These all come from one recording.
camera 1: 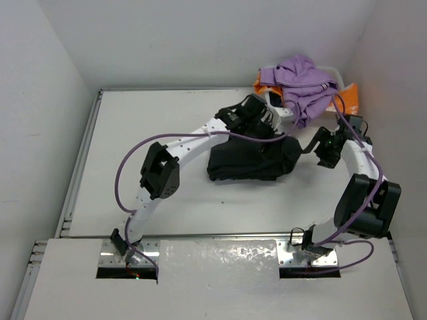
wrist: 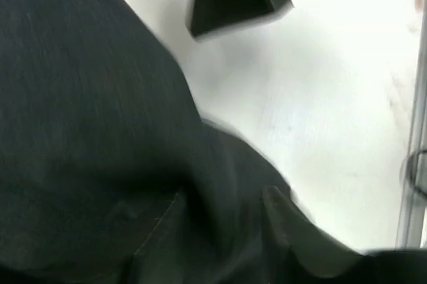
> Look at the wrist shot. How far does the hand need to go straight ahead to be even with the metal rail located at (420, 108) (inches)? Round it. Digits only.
9
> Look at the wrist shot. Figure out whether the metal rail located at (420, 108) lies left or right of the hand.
right
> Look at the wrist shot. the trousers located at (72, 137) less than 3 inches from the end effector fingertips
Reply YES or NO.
YES.
